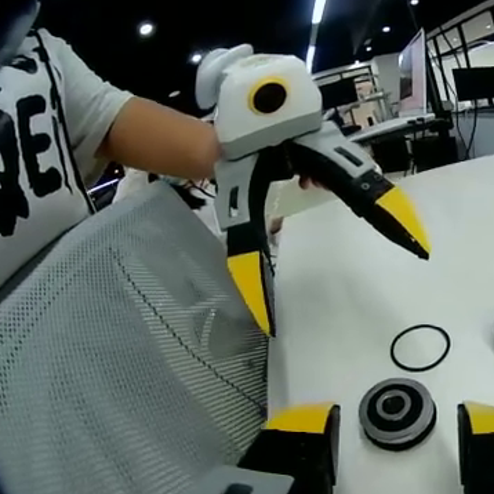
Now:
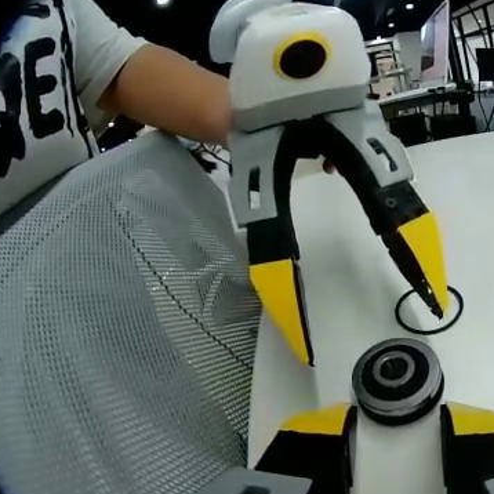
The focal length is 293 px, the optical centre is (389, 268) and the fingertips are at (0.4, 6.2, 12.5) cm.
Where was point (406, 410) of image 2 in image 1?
[406, 438]
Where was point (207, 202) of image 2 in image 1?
[203, 247]
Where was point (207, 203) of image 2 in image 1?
[203, 248]
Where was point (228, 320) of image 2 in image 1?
[224, 353]
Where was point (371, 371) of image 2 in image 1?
[375, 407]
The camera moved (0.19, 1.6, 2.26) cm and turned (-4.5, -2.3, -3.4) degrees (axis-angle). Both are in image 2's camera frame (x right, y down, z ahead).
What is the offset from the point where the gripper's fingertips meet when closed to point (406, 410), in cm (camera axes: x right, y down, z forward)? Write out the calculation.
Same point in image 1: (406, 438)
Lens distortion: too large to triangulate
Depth by eye ≈ 11.4 cm
Right of the camera ≈ 0.7 cm
Down from the camera ≈ 6.0 cm
Offset = (right, down, depth) − fingertips = (0.7, 6.0, 11.4) − (0.4, 6.2, 12.5) = (0.3, -0.2, -1.1) cm
Would the fingertips close on that exact spot? yes
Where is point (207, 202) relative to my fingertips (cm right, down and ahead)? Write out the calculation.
Same point in image 1: (203, 247)
Lens distortion: too large to triangulate
Depth by eye ≈ 24.8 cm
Right of the camera ≈ -18.3 cm
Down from the camera ≈ -6.7 cm
Offset = (right, down, depth) − fingertips = (-18.3, -6.7, 24.8) − (0.4, 6.2, 12.5) = (-18.7, -12.9, 12.3) cm
Would the fingertips close on that exact spot? no
